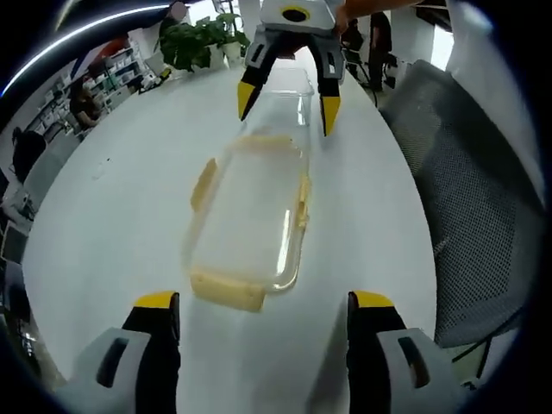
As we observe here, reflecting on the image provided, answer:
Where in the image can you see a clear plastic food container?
(250, 216)

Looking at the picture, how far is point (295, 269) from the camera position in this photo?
151 mm

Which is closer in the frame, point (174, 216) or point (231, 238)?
point (231, 238)

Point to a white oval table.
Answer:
(112,198)

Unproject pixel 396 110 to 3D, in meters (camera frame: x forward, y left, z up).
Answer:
(0.276, -0.258, 0.206)

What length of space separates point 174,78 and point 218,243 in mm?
955

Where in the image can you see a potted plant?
[200,39]

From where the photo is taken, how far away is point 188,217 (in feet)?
0.625

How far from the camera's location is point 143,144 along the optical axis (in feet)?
1.001

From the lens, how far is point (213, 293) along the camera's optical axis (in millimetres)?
144

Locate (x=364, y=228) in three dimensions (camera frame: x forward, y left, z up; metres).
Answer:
(0.165, -0.091, -0.019)

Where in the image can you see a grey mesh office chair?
(470, 198)

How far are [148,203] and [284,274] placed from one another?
0.654 feet

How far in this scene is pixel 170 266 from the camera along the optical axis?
0.160 metres

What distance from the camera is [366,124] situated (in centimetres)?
26.4

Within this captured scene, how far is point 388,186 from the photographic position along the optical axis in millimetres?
190

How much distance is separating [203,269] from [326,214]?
132 millimetres

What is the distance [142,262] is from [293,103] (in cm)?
36.0

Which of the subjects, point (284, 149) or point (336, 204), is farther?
point (284, 149)

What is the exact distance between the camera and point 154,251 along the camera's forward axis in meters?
0.171

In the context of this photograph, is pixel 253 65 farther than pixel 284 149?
No
